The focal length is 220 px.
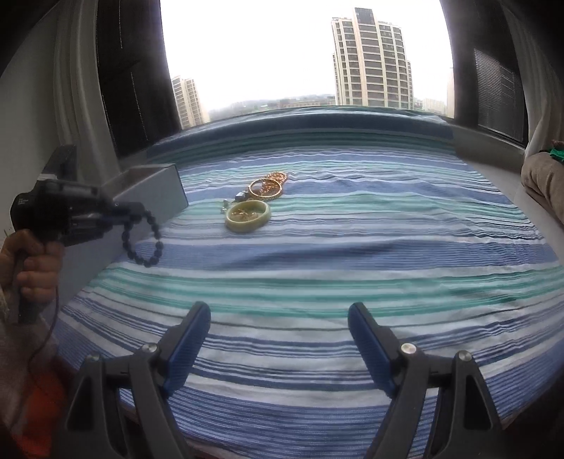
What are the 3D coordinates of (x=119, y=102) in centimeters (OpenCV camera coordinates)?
(-83.3, -72.9, 71.8)

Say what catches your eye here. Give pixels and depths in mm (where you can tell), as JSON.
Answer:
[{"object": "striped bed", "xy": [353, 254], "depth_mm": 254}, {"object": "bracelet", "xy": [146, 240]}, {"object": "white box", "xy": [155, 198], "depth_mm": 373}]

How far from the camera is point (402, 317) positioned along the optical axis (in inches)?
6.97

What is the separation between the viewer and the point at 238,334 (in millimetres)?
191

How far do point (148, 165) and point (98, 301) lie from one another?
357 millimetres

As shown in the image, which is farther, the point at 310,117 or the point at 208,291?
the point at 310,117

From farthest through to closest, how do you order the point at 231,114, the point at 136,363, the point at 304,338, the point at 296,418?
the point at 231,114, the point at 304,338, the point at 296,418, the point at 136,363

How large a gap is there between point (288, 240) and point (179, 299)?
16.2 centimetres

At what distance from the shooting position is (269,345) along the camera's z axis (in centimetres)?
17.9

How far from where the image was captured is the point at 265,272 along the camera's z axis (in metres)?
0.253

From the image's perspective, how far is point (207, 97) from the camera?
0.766m

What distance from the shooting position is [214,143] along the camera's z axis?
0.716m

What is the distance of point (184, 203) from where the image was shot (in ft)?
1.426

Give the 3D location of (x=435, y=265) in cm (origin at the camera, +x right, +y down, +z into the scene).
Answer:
(19.4, 2.9, 21.6)

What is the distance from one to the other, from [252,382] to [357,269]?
0.163 m

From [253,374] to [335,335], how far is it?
0.080 m

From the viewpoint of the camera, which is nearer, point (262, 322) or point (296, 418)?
point (296, 418)

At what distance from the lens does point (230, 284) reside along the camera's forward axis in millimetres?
246
